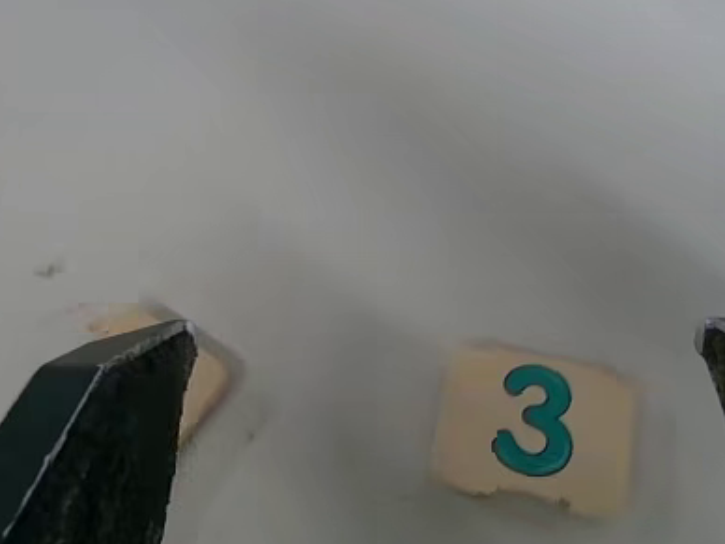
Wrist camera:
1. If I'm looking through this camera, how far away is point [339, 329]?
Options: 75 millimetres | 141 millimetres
141 millimetres
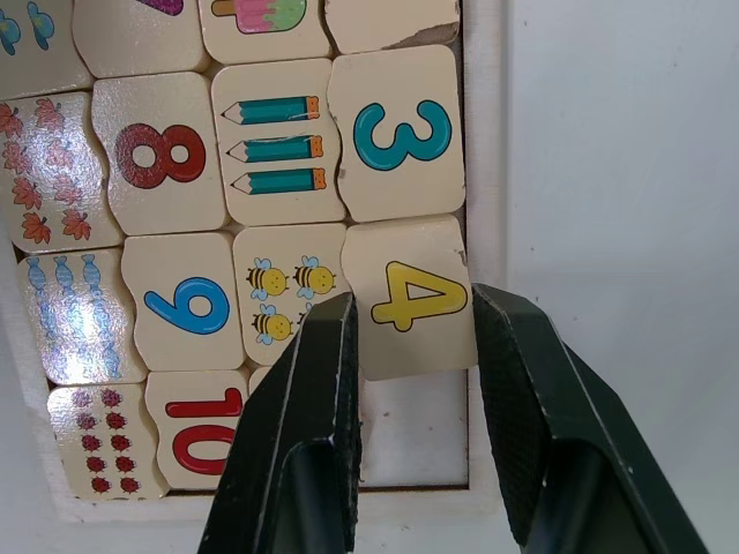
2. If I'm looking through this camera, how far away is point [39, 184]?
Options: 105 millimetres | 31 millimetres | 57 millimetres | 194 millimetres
105 millimetres
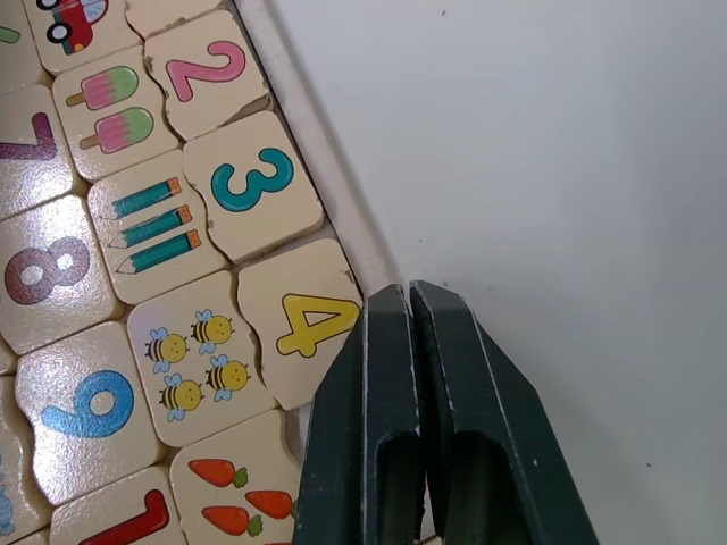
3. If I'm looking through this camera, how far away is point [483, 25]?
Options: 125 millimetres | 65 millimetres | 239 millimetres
125 millimetres
